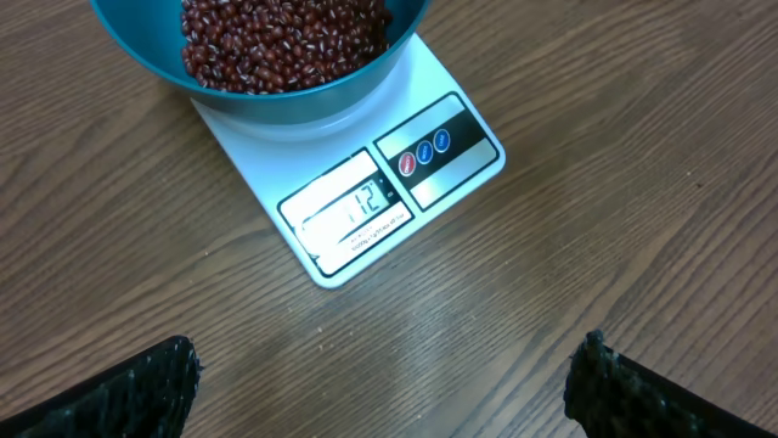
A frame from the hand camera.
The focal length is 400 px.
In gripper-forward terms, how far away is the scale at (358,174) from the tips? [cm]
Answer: Looks like 17 cm.
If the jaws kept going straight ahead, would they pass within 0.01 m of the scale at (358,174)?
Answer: No.
